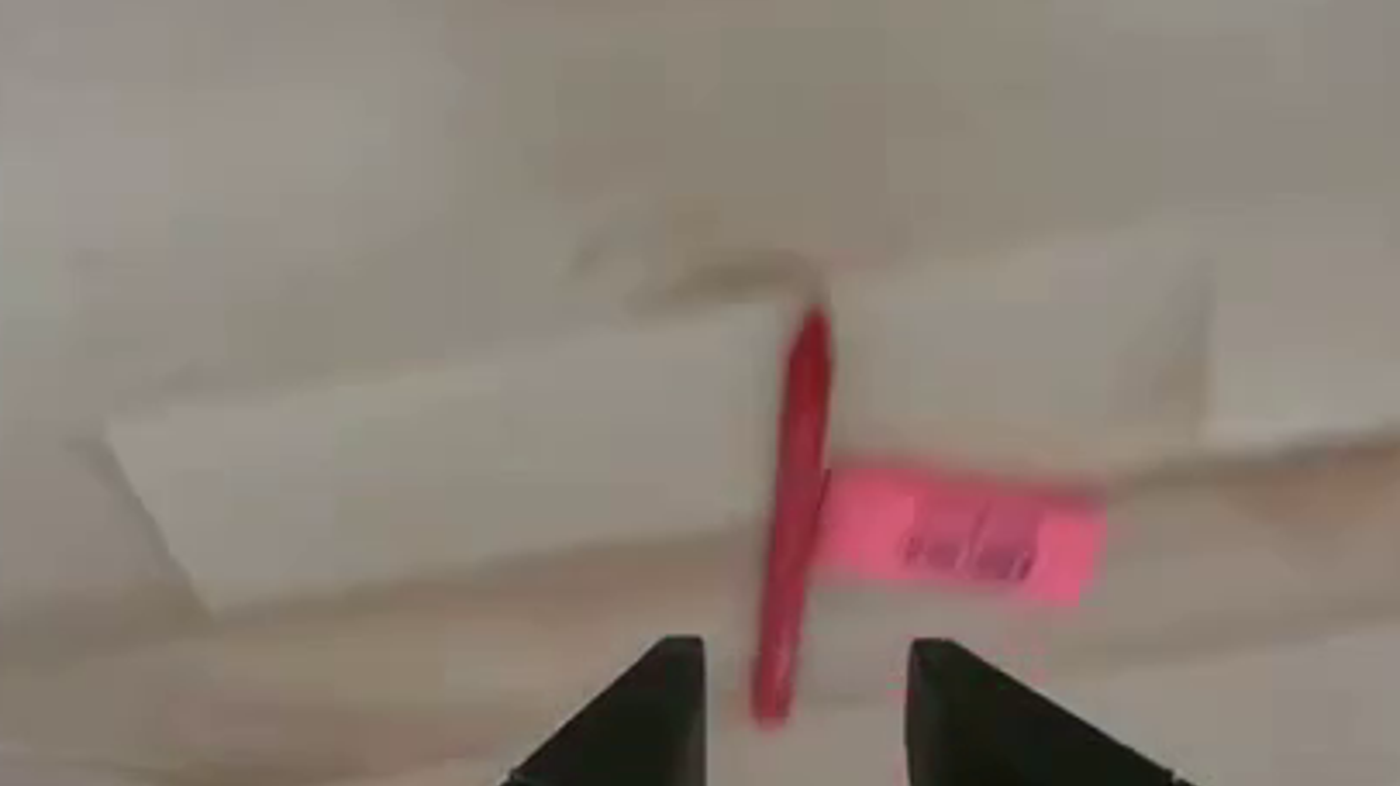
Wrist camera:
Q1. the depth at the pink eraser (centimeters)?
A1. Depth: 20 cm.

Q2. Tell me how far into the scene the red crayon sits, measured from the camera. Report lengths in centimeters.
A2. It's roughly 19 cm from the lens.

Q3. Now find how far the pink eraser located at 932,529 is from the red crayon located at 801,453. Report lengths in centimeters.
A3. approx 3 cm

